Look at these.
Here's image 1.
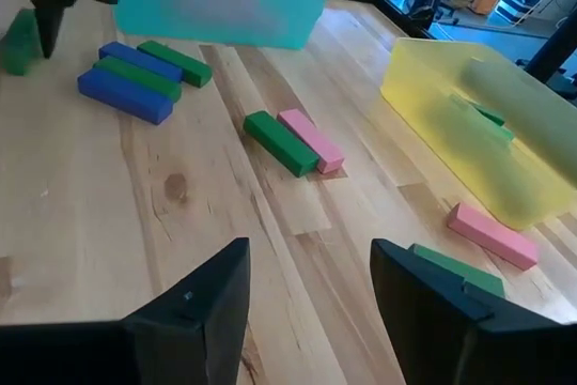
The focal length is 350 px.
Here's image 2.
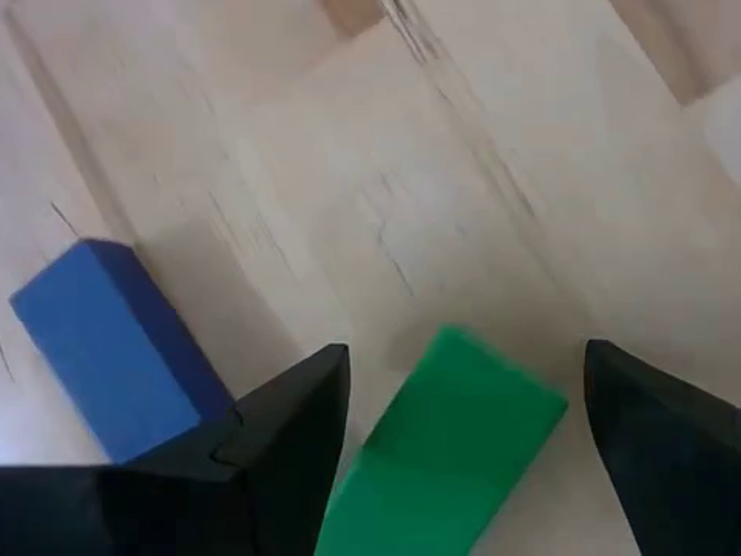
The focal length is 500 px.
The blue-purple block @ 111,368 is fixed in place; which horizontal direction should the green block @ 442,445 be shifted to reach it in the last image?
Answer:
left
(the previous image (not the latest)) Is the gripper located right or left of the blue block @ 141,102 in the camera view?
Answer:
right
